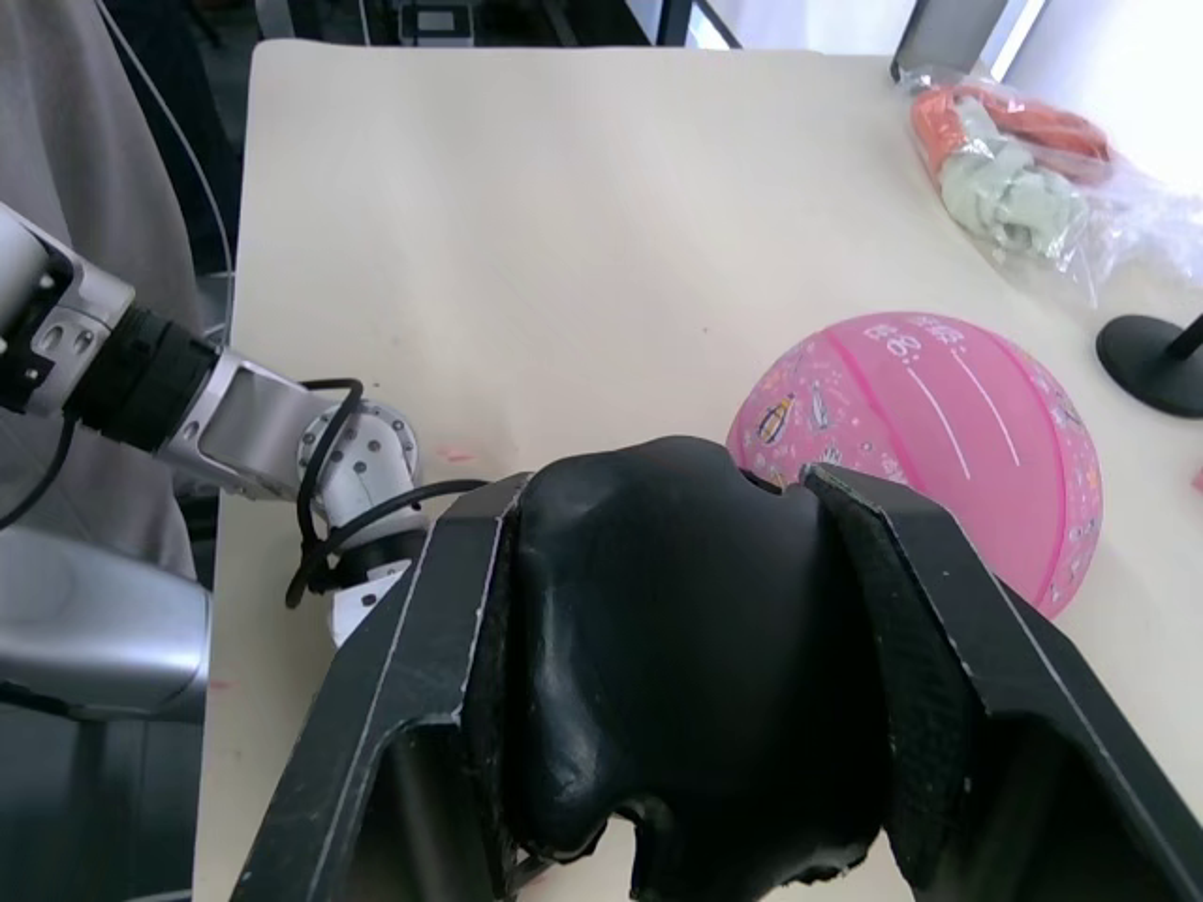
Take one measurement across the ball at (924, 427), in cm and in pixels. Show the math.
Real size ~ 15.6 cm
Endpoints: (781, 358), (1100, 513)
Size in the image = sqrt((1100 - 781)**2 + (513 - 358)**2) = 355 px
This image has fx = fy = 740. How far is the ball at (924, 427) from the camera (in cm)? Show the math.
Depth = focal length * real size / size in the image = 740 * 15.6 / 355 = 32.5 cm
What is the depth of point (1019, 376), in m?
0.316
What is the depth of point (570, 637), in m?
0.069
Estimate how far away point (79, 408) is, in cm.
31.4
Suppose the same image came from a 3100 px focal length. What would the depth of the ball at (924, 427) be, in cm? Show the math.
Depth = focal length * real size / size in the image = 3100 * 15.6 / 355 = 136.2 cm
